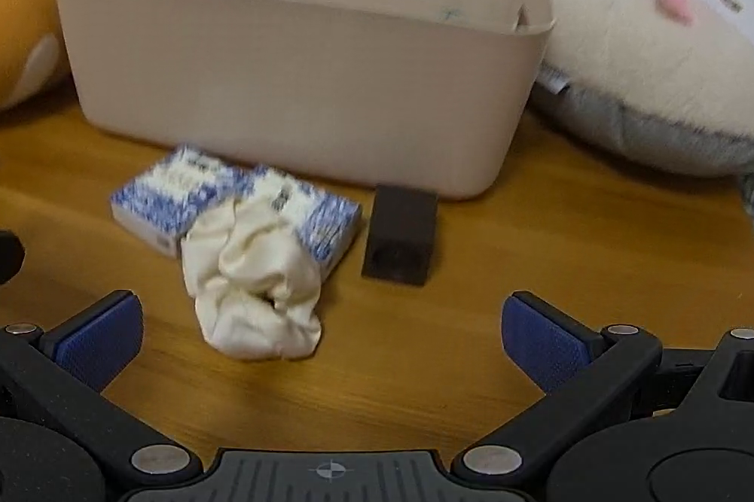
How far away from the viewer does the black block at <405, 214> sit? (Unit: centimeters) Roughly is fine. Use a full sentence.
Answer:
In this image, the depth of the black block at <405, 214> is roughly 27 cm.
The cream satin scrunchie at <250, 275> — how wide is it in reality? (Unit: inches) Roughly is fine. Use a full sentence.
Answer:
To fit around the cream satin scrunchie at <250, 275>, the fingers should spread 2 in.
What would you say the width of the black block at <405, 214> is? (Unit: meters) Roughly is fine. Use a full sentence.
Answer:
The width across the black block at <405, 214> works out to 0.03 m.
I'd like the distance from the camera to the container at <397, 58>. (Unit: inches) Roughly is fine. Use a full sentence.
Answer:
The range from the camera to the container at <397, 58> is 10 in.
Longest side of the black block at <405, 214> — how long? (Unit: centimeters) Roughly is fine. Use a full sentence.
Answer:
Along its longest axis, the black block at <405, 214> measures 5 cm.
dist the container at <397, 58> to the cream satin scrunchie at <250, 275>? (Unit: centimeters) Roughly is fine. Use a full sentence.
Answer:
The Euclidean distance from the container at <397, 58> to the cream satin scrunchie at <250, 275> measures 12 cm.
